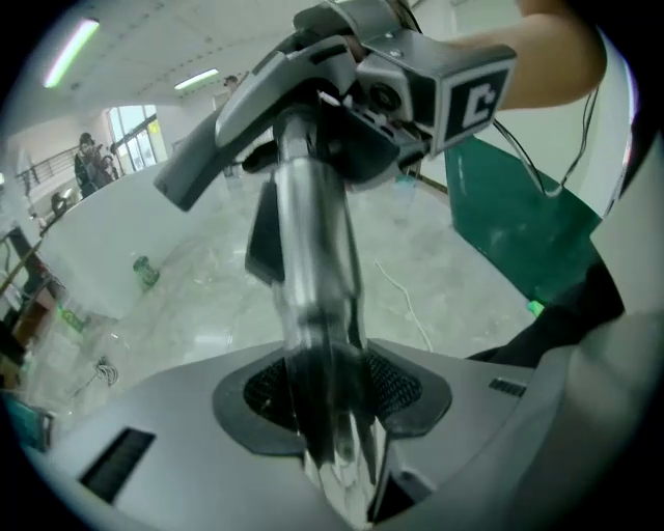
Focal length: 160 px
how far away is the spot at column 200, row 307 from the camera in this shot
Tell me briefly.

Somewhere near 51.7 cm.

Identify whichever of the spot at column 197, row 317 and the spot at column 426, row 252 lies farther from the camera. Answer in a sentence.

The spot at column 426, row 252 is more distant.

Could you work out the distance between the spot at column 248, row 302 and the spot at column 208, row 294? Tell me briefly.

approx 21.4 cm

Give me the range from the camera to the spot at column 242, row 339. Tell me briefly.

Approximately 44.1 cm.

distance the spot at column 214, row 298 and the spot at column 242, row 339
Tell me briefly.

24.4 cm

